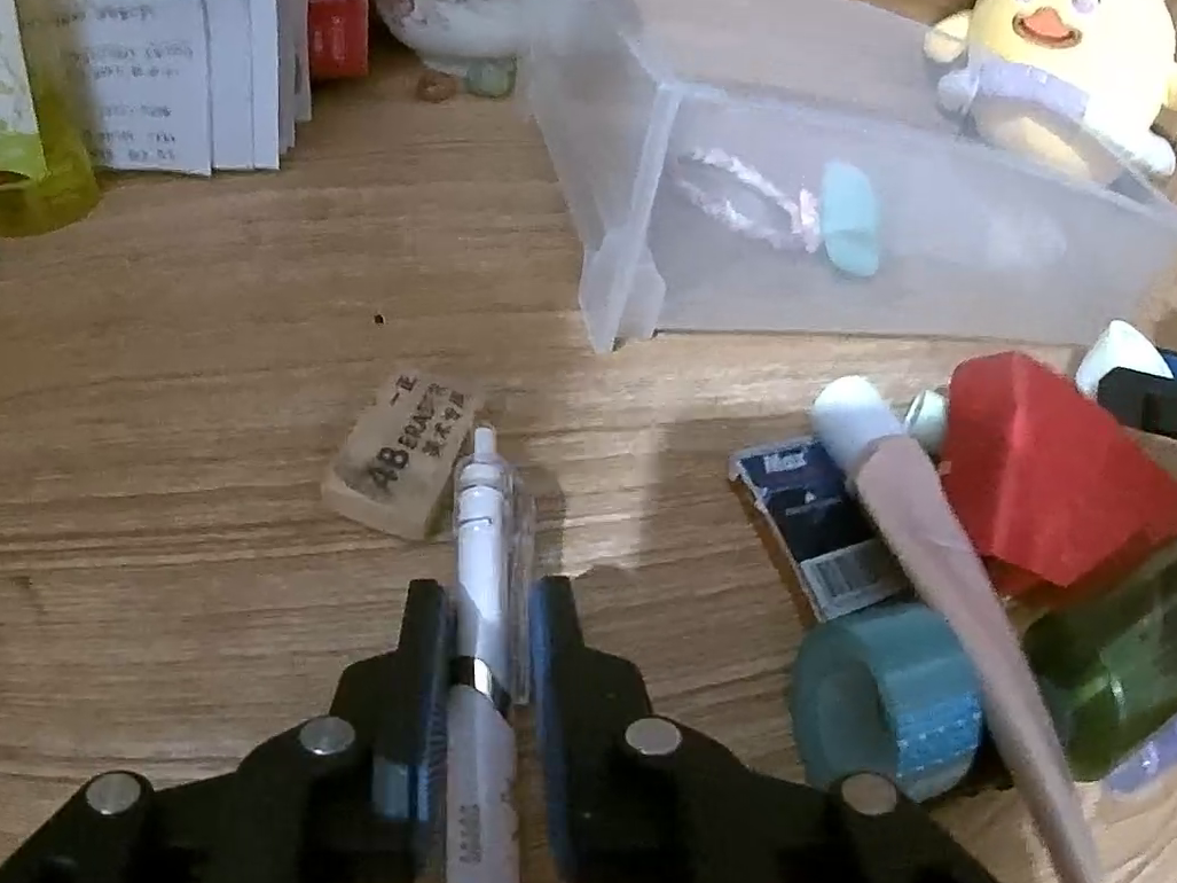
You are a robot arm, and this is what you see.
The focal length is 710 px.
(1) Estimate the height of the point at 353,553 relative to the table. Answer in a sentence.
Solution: Relative to the table, the height of the point at 353,553 is 0.0 centimeters.
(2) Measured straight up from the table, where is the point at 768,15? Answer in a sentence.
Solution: The point at 768,15 is 6.0 centimeters above the table.
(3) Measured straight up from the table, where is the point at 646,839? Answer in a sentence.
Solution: Relative to the table, the height of the point at 646,839 is 5.4 centimeters.
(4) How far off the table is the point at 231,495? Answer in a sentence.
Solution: Relative to the table, the height of the point at 231,495 is 0.0 centimeters.
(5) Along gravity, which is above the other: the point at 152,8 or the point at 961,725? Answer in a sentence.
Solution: Of the point at 152,8 and the point at 961,725, the point at 152,8 is higher.
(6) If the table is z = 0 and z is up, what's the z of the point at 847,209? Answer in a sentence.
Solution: Relative to the table, the height of the point at 847,209 is 5.0 centimeters.
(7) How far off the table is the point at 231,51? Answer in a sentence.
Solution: Measured up from the table, the point at 231,51 is at 5.0 centimeters.
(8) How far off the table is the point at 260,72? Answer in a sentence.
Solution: The point at 260,72 is 4.1 centimeters above the table.
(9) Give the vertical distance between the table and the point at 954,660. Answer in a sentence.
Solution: The point at 954,660 is 3.9 centimeters above the table.
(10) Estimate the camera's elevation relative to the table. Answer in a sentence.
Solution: The camera is 12.9 centimeters above the table.
